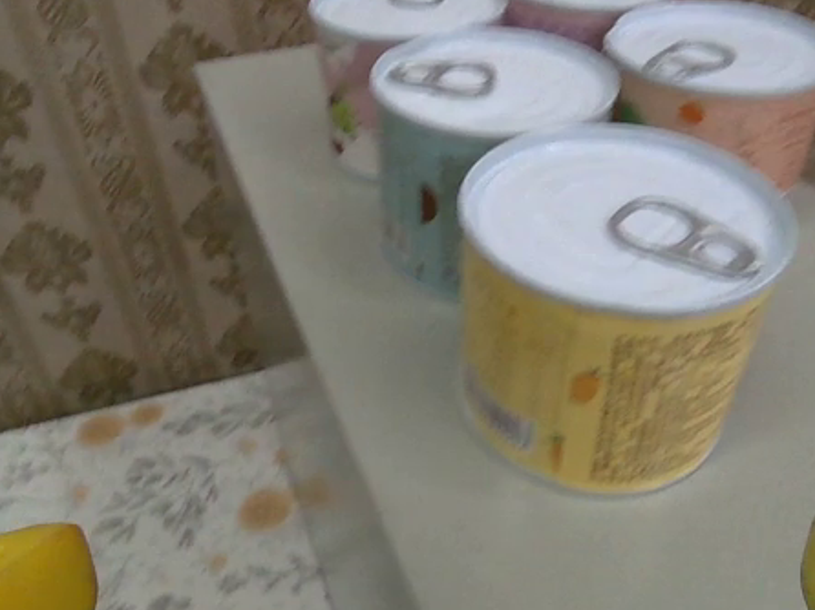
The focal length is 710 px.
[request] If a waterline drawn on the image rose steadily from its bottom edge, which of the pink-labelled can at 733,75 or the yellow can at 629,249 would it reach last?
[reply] the pink-labelled can
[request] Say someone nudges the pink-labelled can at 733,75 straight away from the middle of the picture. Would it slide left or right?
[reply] right
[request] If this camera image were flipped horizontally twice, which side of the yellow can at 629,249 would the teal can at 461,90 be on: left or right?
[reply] left
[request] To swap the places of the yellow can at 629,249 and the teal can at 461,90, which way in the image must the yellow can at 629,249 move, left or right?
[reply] left
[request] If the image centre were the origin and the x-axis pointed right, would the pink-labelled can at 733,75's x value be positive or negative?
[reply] positive
